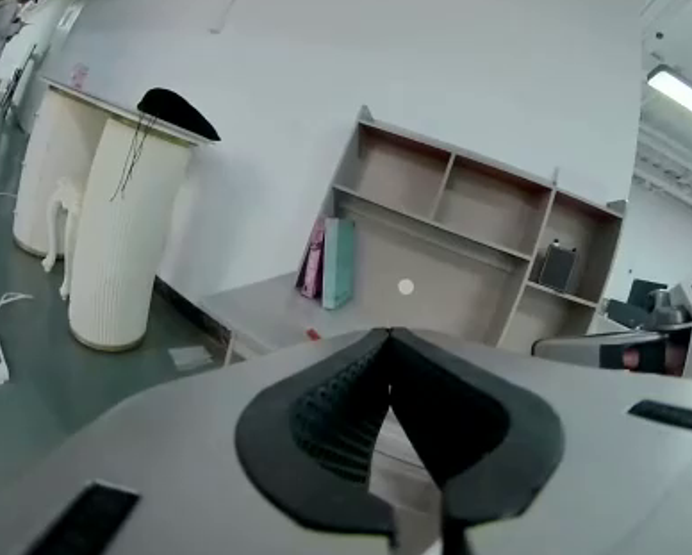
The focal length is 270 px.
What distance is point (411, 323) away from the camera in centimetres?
90.0

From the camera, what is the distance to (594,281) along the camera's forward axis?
0.636 meters

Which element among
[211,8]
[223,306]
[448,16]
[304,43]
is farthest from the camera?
[211,8]

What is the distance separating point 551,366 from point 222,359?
1165 mm

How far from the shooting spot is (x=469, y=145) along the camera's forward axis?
29.18 inches

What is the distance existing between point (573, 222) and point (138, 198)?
1348mm

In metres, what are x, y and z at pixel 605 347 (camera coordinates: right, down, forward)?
(0.188, 0.067, 0.154)

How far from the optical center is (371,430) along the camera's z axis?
111 millimetres

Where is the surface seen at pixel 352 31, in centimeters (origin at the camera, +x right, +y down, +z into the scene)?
(-0.7, -95.0, 77.1)

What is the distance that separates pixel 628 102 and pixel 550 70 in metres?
0.352

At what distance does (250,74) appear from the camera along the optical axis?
925mm

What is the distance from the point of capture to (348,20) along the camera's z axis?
766 mm

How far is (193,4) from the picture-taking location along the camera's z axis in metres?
0.969

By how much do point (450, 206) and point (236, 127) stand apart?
913 millimetres

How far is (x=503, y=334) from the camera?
697 mm

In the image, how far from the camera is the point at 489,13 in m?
0.605

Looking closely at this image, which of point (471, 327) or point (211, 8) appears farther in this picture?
point (211, 8)

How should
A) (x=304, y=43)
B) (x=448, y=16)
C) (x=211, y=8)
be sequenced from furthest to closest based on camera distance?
1. (x=211, y=8)
2. (x=304, y=43)
3. (x=448, y=16)

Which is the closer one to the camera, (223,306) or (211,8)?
(223,306)

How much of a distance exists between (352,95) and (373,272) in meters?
0.642

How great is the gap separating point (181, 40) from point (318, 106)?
1065 millimetres

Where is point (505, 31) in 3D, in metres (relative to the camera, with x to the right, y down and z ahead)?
(0.584, -0.882, 0.607)
